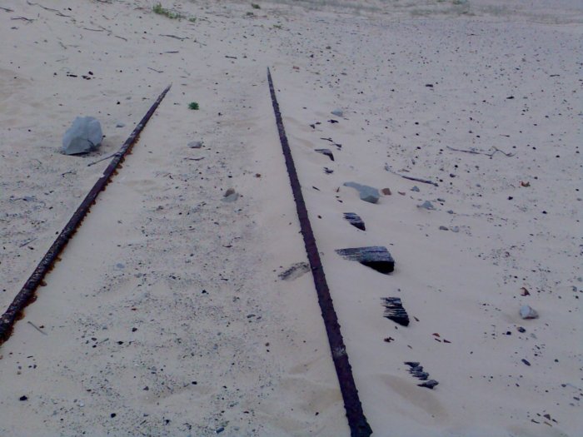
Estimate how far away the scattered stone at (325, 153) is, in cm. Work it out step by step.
Edge pixels: (315, 149), (334, 160)
Real size ≈ 24.8 cm
Size in pixels = sqrt((334 - 315)^2 + (160 - 149)^2) = 22 px
Focal length ≈ 490 px
Distance from the camera = focal length * real size / size in pixels = 490 * 24.8 / 22 = 552.4 cm
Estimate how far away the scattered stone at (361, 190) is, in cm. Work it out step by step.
Edge pixels: (343, 185), (379, 197)
Real size ≈ 37.0 cm
Size in pixels = sqrt((379 - 343)^2 + (197 - 185)^2) = 38 px
Distance from the camera = focal length * real size / size in pixels = 490 * 37.0 / 38 = 477.1 cm
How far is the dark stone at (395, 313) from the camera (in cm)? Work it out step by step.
Edge pixels: (398, 297), (398, 324)
Real size ≈ 17.0 cm
Size in pixels = 324 - 297 = 27 px
Distance from the camera = focal length * real size / size in pixels = 490 * 17.0 / 27 = 308.5 cm
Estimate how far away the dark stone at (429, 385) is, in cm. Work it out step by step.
Edge pixels: (417, 384), (438, 382)
Real size ≈ 11.6 cm
Size in pixels = sqrt((438 - 417)^2 + (384 - 382)^2) = 21 px
Distance from the camera = focal length * real size / size in pixels = 490 * 11.6 / 21 = 270.7 cm
